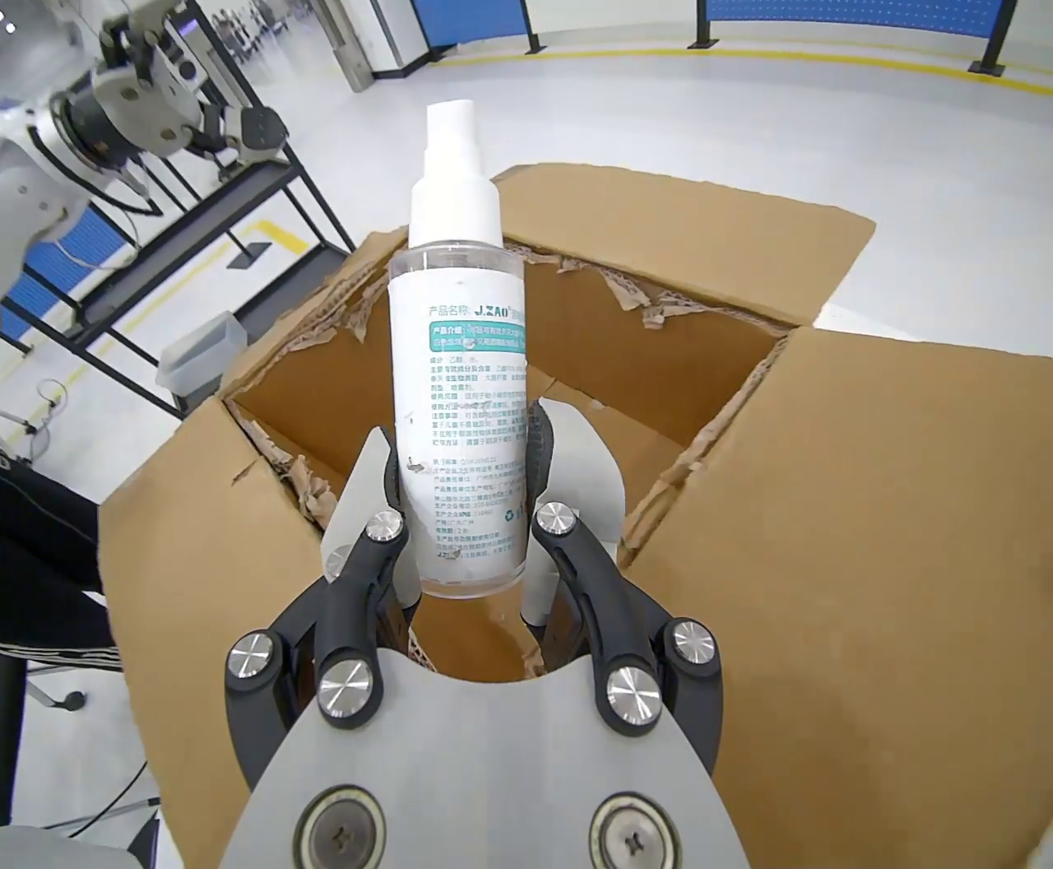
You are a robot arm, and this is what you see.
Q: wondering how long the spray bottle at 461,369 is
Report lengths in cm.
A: Best guess, 14.0 cm.
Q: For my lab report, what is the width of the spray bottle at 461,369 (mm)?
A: It's about 35 mm across.
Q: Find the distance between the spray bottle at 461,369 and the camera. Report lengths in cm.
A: About 9.7 cm from the camera.
